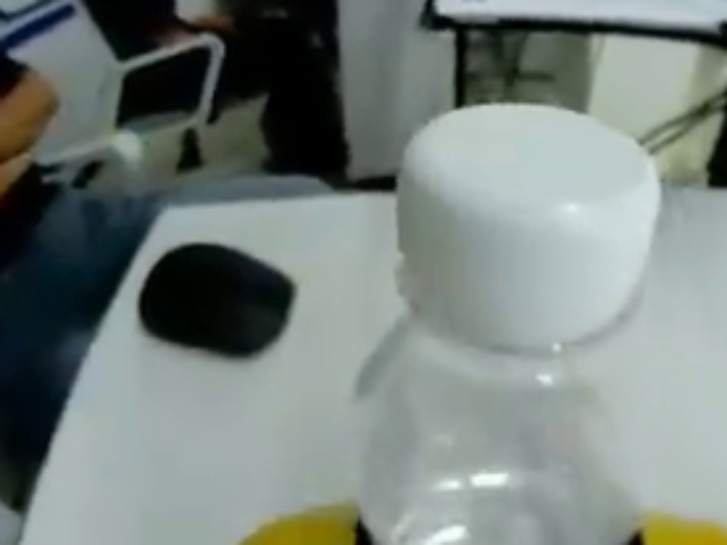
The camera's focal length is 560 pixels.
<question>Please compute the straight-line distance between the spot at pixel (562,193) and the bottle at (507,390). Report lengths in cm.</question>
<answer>3.1cm</answer>
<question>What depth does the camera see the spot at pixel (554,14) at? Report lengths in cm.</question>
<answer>31.2cm</answer>
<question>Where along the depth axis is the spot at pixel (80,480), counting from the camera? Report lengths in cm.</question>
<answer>23.0cm</answer>
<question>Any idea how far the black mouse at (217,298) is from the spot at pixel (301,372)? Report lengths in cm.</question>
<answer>6.1cm</answer>
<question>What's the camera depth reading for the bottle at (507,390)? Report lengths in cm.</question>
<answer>7.5cm</answer>
